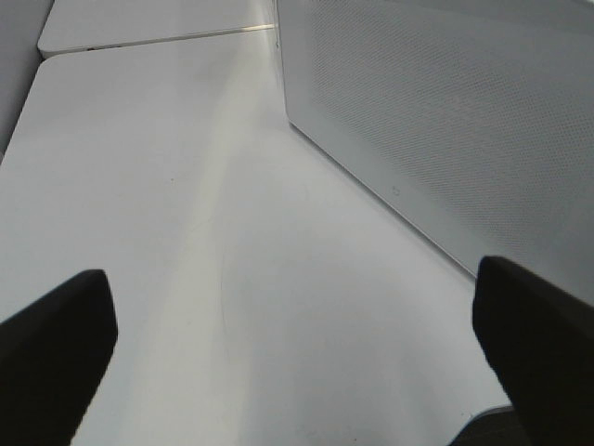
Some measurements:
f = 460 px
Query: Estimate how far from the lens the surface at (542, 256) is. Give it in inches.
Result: 12.4 in
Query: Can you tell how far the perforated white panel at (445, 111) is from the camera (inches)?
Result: 12.8 in
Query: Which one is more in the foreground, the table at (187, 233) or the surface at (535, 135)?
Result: the surface at (535, 135)
